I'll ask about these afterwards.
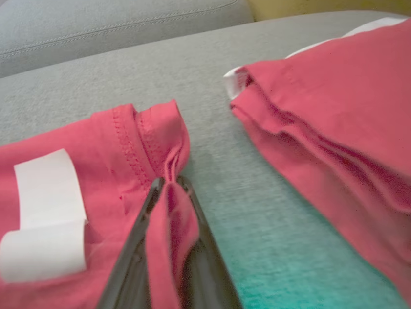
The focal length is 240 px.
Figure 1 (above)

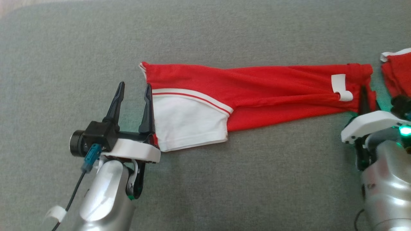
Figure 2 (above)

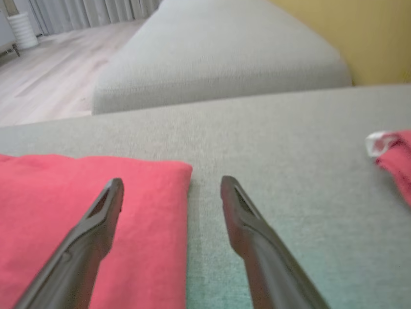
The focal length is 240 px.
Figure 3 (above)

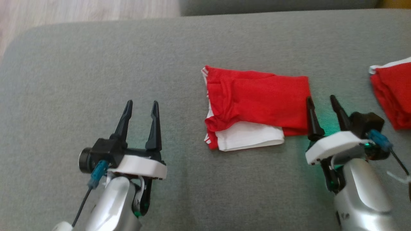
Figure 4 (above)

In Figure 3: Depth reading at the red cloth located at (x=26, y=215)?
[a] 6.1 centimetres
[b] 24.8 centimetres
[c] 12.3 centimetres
[c] 12.3 centimetres

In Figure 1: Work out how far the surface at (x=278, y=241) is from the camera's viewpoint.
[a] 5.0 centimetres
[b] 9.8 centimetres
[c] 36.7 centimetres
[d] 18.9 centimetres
[b] 9.8 centimetres

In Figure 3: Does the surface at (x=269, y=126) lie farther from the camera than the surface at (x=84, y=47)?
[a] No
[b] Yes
[a] No

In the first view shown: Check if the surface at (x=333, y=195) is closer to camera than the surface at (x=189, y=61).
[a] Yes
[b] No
[a] Yes

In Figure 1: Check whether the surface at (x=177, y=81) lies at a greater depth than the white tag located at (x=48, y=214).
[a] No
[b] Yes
[b] Yes

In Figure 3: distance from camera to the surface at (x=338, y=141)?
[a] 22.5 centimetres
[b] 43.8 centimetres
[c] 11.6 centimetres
[a] 22.5 centimetres

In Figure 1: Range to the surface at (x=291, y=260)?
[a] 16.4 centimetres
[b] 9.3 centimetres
[b] 9.3 centimetres

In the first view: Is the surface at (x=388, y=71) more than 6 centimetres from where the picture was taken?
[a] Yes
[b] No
[a] Yes

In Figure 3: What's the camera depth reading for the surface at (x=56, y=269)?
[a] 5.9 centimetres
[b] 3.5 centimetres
[a] 5.9 centimetres

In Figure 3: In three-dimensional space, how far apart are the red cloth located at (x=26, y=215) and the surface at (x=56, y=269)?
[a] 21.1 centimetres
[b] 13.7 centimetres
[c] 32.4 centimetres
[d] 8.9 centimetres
[d] 8.9 centimetres

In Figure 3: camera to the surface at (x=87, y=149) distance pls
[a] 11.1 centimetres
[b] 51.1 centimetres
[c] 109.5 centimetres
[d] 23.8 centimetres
[d] 23.8 centimetres

